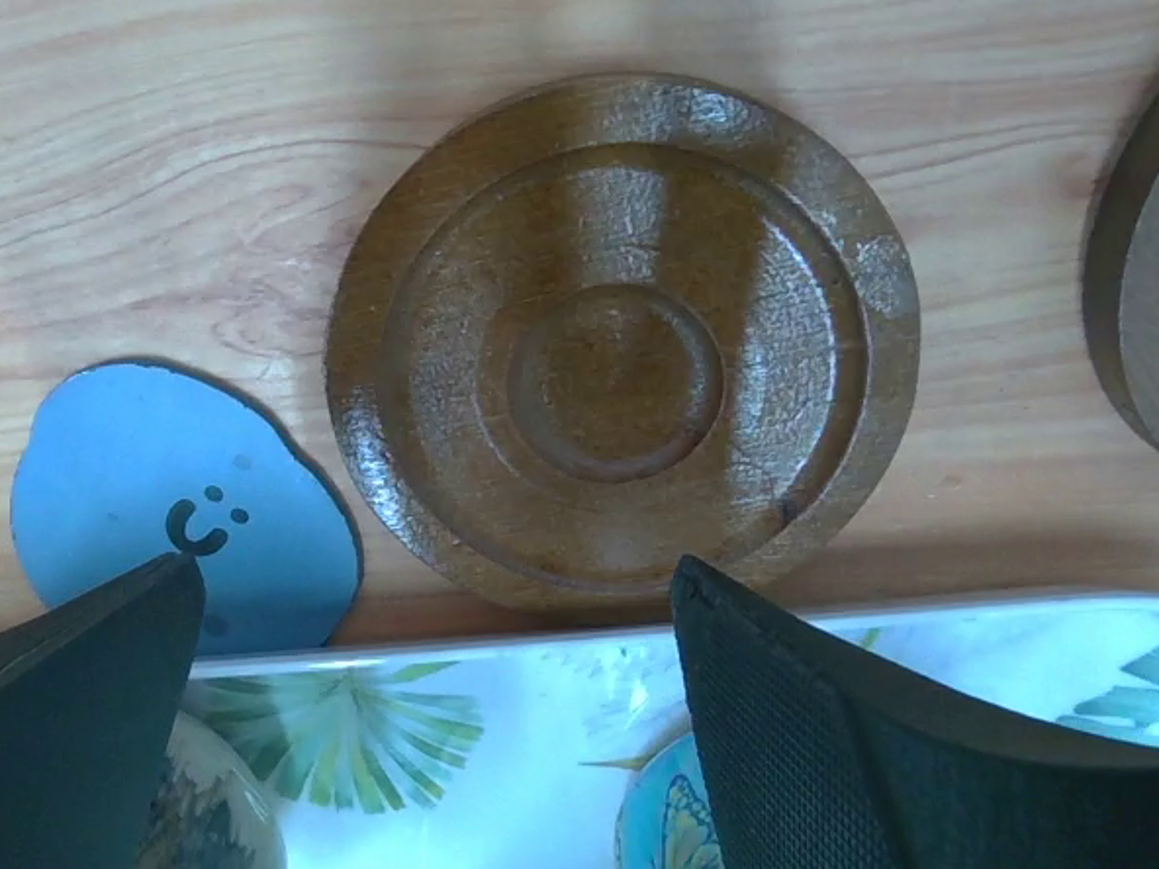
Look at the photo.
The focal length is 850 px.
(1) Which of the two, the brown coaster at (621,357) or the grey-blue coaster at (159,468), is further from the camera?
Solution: The grey-blue coaster
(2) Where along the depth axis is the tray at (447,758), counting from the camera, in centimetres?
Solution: Approx. 21.3 cm
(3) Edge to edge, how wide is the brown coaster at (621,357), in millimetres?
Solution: Approx. 114 mm
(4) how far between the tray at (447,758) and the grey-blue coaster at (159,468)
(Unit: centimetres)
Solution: Approx. 10.0 cm
